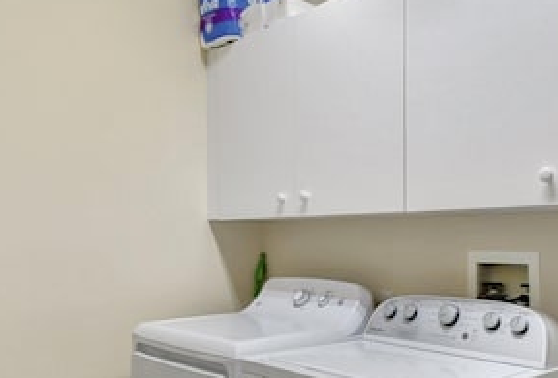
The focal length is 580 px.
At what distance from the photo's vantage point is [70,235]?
7.33ft

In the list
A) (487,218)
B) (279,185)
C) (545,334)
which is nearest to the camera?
(545,334)

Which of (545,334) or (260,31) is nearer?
(545,334)

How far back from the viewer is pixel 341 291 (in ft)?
7.16

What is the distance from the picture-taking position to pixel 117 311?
233 centimetres

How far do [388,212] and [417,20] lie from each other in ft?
1.94

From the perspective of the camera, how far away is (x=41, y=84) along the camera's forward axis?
2204 mm

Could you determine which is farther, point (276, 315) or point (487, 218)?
point (276, 315)

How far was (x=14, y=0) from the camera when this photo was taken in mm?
2168

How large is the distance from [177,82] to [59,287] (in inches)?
38.1

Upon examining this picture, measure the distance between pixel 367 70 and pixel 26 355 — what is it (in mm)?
1550

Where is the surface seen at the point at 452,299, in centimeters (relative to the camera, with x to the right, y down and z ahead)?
(57, 36, 182)

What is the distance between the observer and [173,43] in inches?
101

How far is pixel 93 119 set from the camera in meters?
2.31

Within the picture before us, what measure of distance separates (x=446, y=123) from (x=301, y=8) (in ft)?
3.14

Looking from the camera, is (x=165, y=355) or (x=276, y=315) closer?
(x=165, y=355)

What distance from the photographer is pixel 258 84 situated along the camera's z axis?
237 centimetres

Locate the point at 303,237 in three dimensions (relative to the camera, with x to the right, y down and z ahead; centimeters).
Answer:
(12, 22, 257)

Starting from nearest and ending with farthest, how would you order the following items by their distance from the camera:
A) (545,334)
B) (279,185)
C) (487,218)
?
(545,334) < (487,218) < (279,185)

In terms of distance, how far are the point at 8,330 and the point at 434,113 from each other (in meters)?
1.62

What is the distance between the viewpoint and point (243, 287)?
2723 millimetres

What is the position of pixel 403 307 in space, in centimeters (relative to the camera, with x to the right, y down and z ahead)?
(43, 41, 193)

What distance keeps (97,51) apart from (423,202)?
141 centimetres
